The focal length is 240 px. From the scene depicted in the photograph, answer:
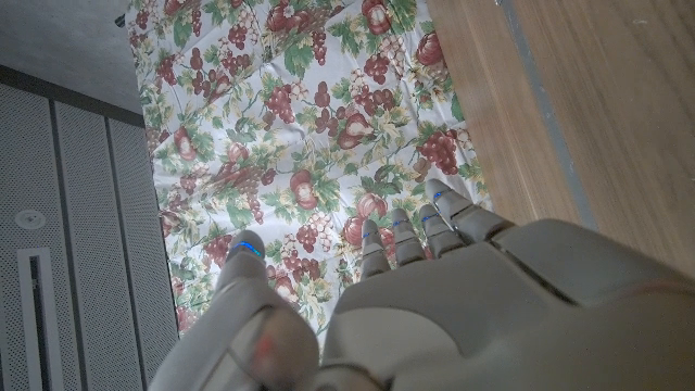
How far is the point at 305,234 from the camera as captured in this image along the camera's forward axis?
1.961ft

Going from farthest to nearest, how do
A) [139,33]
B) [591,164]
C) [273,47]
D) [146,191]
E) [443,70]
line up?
[146,191], [139,33], [273,47], [443,70], [591,164]

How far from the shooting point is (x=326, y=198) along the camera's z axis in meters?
0.56

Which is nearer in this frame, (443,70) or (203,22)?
(443,70)

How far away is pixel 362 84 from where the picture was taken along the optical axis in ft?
1.90

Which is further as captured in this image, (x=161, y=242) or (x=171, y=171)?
(x=161, y=242)

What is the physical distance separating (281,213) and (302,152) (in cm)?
15.0

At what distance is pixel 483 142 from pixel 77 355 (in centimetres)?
148.7

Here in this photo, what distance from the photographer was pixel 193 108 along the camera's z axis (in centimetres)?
71.0

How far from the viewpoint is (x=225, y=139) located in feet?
2.22

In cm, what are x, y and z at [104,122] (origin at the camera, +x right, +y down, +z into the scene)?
(-126.0, -40.5, 124.4)

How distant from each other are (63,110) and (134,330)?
3.249 feet

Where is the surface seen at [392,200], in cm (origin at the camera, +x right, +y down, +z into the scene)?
(9.4, -1.4, 51.4)

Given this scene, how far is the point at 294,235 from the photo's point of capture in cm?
60.5

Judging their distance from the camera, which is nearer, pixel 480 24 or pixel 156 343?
pixel 480 24

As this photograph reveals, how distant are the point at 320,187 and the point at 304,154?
0.339 ft

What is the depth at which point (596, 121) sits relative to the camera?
0.571 feet

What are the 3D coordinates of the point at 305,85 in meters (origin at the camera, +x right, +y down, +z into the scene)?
(-0.109, -0.286, 0.613)

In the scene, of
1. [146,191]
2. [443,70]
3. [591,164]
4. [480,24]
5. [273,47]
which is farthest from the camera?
[146,191]

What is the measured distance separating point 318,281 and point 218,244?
301 mm

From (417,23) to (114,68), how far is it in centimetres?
138.2

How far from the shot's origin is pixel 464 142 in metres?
0.49

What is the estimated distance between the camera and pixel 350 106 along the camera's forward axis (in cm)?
59.1
